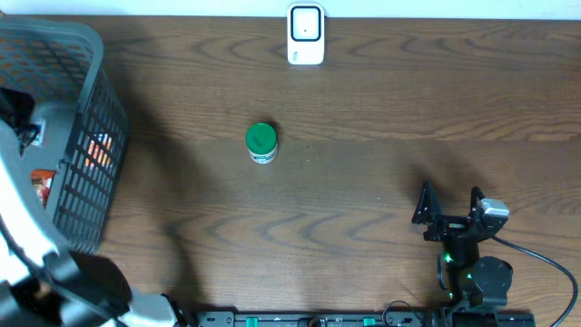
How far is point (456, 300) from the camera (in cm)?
67.9
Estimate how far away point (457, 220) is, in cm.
69.0
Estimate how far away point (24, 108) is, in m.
0.63
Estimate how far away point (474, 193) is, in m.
0.77
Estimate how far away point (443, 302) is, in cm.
71.4
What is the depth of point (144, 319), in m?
0.58
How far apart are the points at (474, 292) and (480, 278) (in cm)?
3.3
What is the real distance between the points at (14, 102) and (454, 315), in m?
0.75
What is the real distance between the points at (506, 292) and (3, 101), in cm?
70.2
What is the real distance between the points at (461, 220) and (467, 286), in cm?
11.6
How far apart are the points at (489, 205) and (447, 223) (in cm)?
11.0
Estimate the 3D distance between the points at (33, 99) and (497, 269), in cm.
73.4
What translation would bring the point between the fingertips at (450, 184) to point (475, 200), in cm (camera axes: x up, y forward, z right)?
-2.9, 0.6, 4.8
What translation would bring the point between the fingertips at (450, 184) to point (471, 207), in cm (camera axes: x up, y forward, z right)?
-4.3, 1.0, 4.3
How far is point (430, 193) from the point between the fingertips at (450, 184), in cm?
6.7
